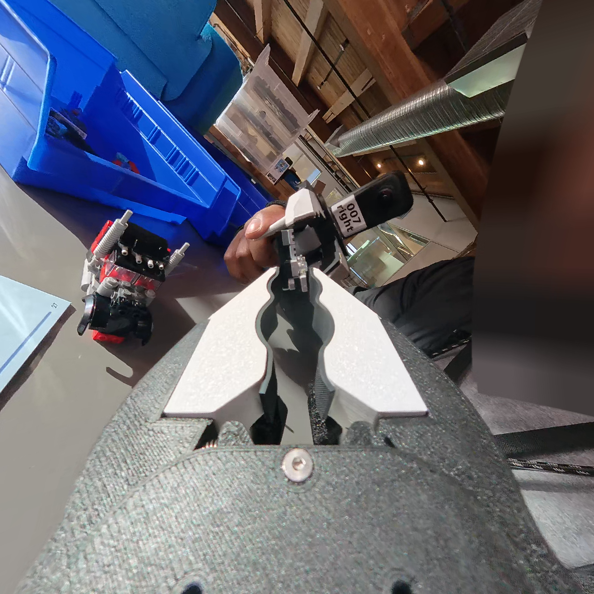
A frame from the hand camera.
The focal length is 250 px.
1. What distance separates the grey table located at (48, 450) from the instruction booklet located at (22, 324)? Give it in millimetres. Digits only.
70
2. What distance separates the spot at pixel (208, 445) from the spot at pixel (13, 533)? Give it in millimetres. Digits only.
93
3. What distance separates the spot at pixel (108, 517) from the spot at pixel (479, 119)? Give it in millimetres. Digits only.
3011
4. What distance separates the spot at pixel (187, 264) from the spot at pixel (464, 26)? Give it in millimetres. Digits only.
3987
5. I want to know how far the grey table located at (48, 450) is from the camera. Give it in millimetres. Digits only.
108
